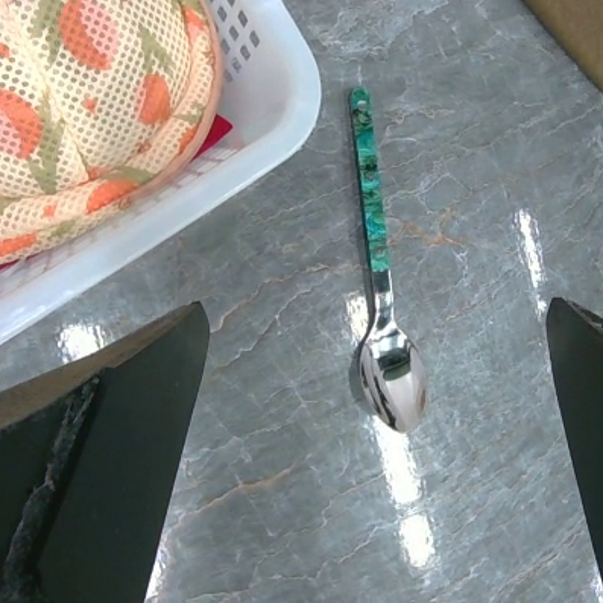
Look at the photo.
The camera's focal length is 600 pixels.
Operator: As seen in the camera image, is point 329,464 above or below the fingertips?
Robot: below
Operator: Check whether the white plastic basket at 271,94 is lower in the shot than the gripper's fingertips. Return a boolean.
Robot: false
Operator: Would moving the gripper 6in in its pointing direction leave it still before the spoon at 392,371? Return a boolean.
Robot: false
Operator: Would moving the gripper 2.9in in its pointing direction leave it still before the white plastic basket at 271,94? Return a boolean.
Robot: true
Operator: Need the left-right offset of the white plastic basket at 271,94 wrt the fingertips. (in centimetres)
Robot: left: 5.0cm
